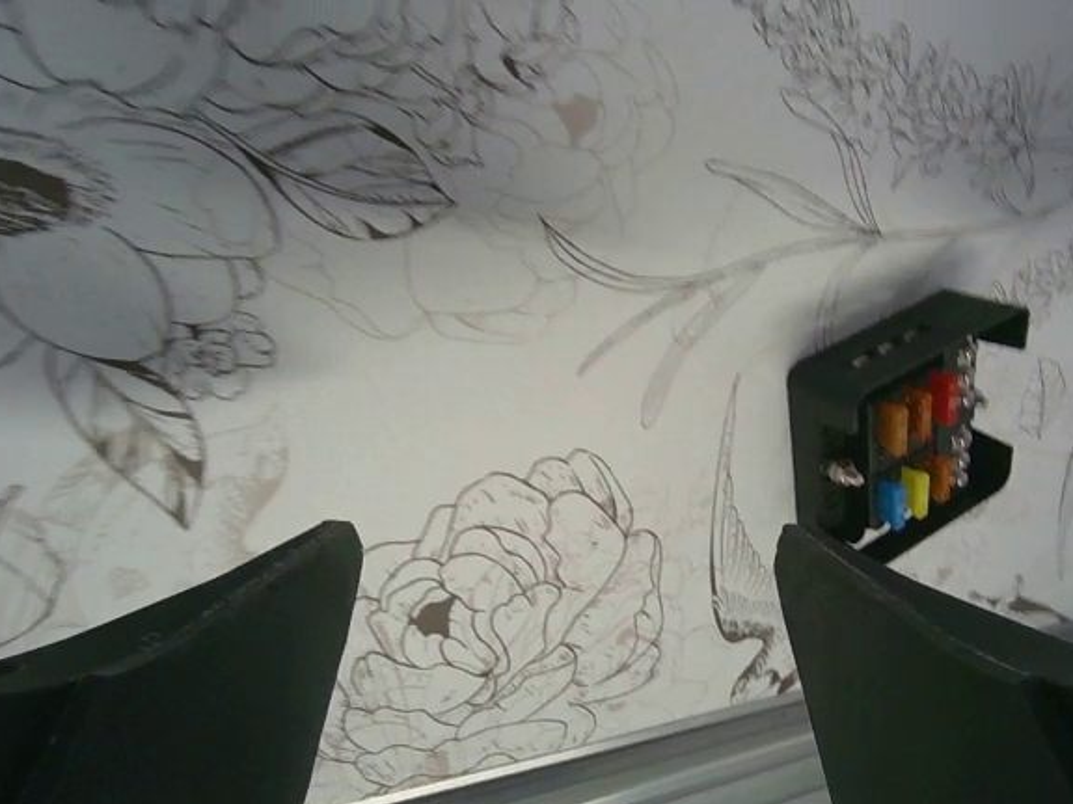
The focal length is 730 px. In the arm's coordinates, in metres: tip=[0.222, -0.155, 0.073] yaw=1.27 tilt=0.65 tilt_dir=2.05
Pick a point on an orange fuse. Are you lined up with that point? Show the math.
Orange fuse: pixel (891, 414)
Where the gripper would land if lowered straight down: (433, 420)
Error right in the picture ≈ 0.155 m
Error up in the picture ≈ -0.018 m
Picture right, in the arm's axes = (cos(yaw), sin(yaw)) = (cos(1.27), sin(1.27)) = (0.296, 0.955)
Picture up, in the arm's axes = (-sin(yaw), cos(yaw)) = (-0.955, 0.296)
Move = error right × picture right + error up × picture up = 0.155 × (0.296, 0.955) + (-0.018) × (-0.955, 0.296) = (0.063, 0.143) m
New position = tip + move = (0.222, -0.155) + (0.063, 0.143) = (0.285, -0.012) m
Distance to move = √(0.063² + 0.143²) = 0.156 m
Lined up (within 0.02 m)? 0.156 ≥ 0.02, so no
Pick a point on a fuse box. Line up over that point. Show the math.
Fuse box: pixel (895, 460)
Where the gripper would land if lowered straight down: (433, 420)
Error right in the picture ≈ 0.165 m
Error up in the picture ≈ -0.040 m
Picture right, in the arm's axes = (cos(yaw), sin(yaw)) = (cos(1.27), sin(1.27)) = (0.296, 0.955)
Picture up, in the arm's axes = (-sin(yaw), cos(yaw)) = (-0.955, 0.296)
Move = error right × picture right + error up × picture up = 0.165 × (0.296, 0.955) + (-0.040) × (-0.955, 0.296) = (0.087, 0.146) m
New position = tip + move = (0.222, -0.155) + (0.087, 0.146) = (0.309, -0.009) m
Distance to move = √(0.087² + 0.146²) = 0.170 m
Already lined up (within 0.02 m)? 0.170 ≥ 0.02, so no
